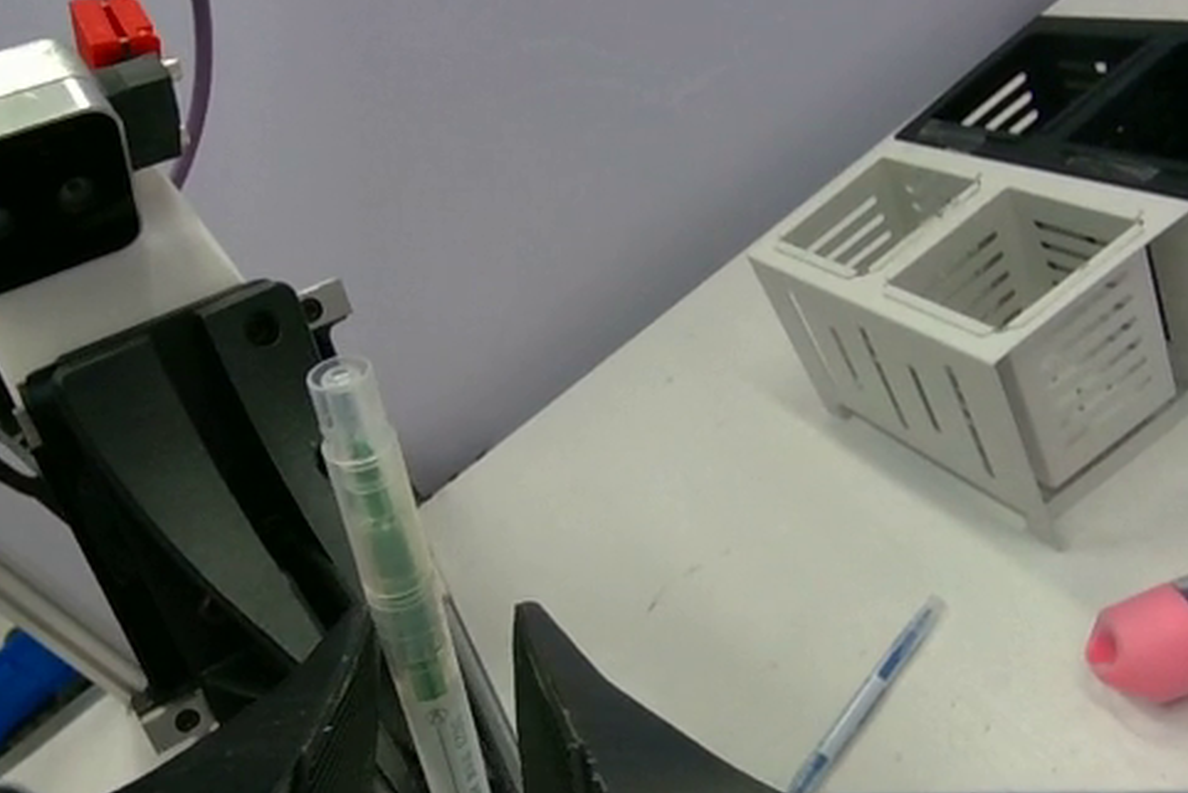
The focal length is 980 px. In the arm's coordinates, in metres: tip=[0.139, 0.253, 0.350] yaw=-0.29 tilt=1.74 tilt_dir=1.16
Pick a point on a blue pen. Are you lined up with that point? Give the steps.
Blue pen: at (922, 623)
Spot straight below the gripper: below the picture
Offset right in the picture: about 0.049 m
Offset up in the picture: about 0.228 m
Picture right, in the arm's axes = (cos(yaw), sin(yaw)) = (cos(-0.29), sin(-0.29)) = (0.958, -0.286)
Picture up, in the arm's axes = (-sin(yaw), cos(yaw)) = (0.286, 0.958)
Move = offset right * picture right + offset up * picture up = 0.049 * (0.958, -0.286) + 0.228 * (0.286, 0.958) = (0.112, 0.204) m
Target = tip + move = (0.139, 0.253) + (0.112, 0.204) = (0.251, 0.457) m
Distance to move = sqrt(0.112^2 + 0.204^2) = 0.233 m
Lined up (within 0.02 m)? 0.233 >= 0.02, so no
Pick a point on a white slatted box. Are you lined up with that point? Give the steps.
White slatted box: at (994, 272)
Spot straight below the gripper: below the picture
Offset right in the picture: about 0.159 m
Offset up in the picture: about 0.340 m
Picture right, in the arm's axes = (cos(yaw), sin(yaw)) = (cos(-0.29), sin(-0.29)) = (0.958, -0.286)
Picture up, in the arm's axes = (-sin(yaw), cos(yaw)) = (0.286, 0.958)
Move = offset right * picture right + offset up * picture up = 0.159 * (0.958, -0.286) + 0.340 * (0.286, 0.958) = (0.250, 0.280) m
Target = tip + move = (0.139, 0.253) + (0.250, 0.280) = (0.389, 0.533) m
Distance to move = sqrt(0.250^2 + 0.280^2) = 0.375 m
Lined up (within 0.02 m)? 0.375 >= 0.02, so no
